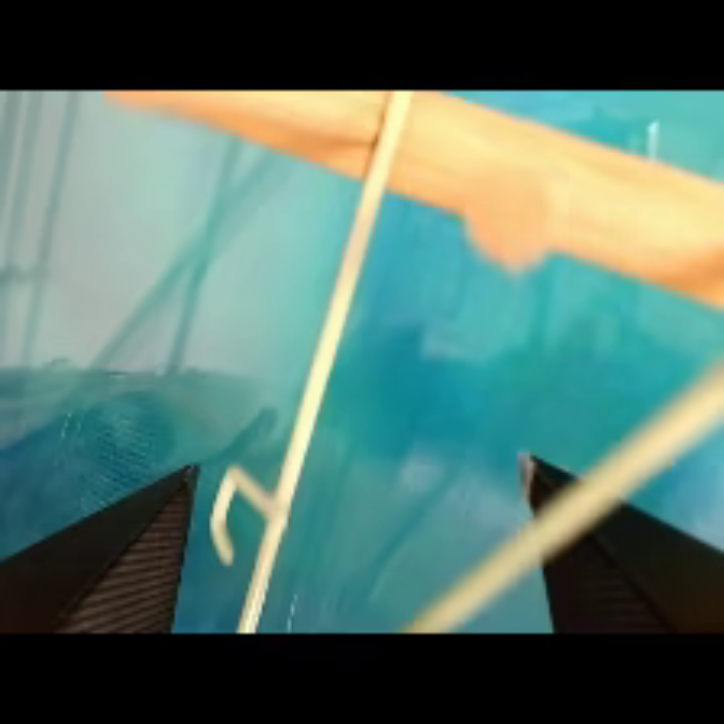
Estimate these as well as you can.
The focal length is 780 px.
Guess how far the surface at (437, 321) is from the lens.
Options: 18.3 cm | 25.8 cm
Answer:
18.3 cm
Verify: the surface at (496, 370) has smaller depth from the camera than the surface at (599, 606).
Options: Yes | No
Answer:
No
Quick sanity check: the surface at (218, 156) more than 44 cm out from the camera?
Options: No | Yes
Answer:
No
